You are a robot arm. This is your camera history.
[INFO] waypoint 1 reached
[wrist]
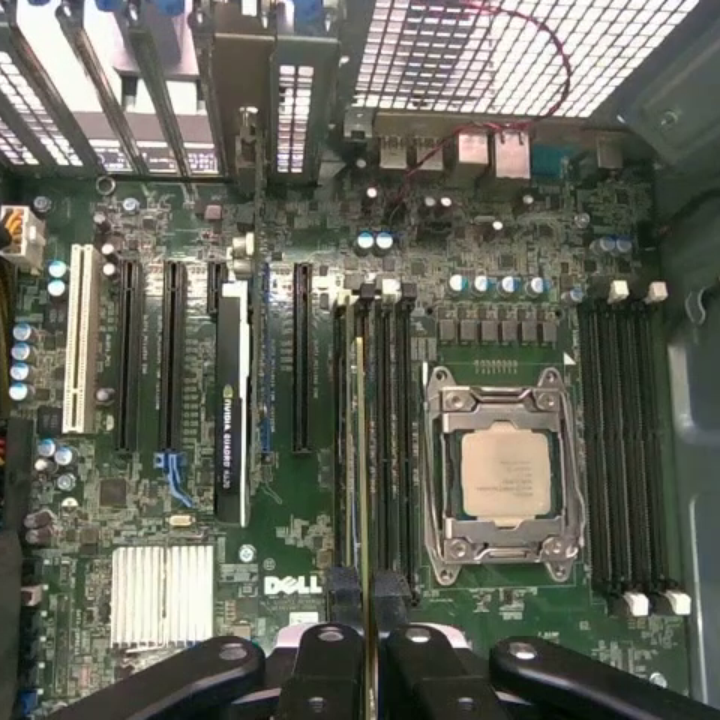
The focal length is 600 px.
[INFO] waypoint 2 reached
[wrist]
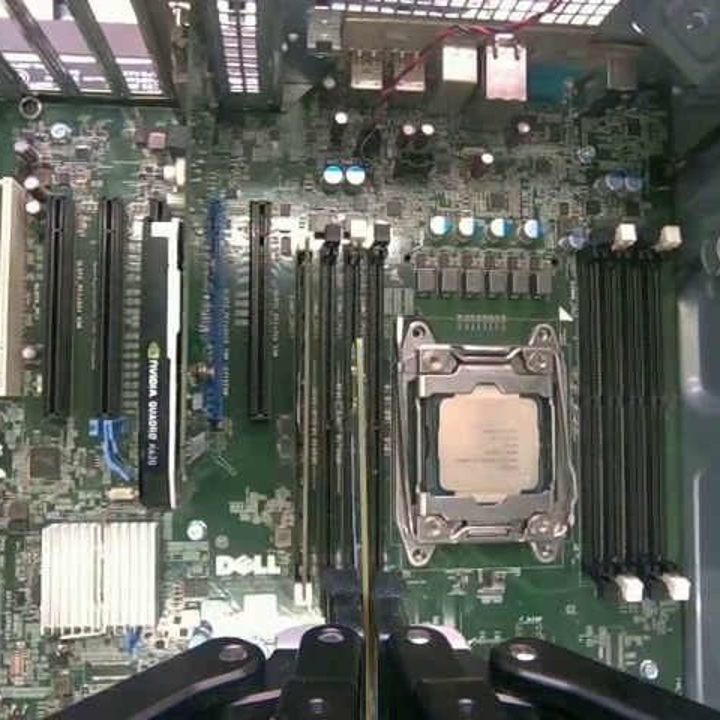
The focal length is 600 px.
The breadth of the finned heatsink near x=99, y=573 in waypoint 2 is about 1.7 inches.
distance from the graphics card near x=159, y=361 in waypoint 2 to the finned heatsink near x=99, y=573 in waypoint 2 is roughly 4.2 inches
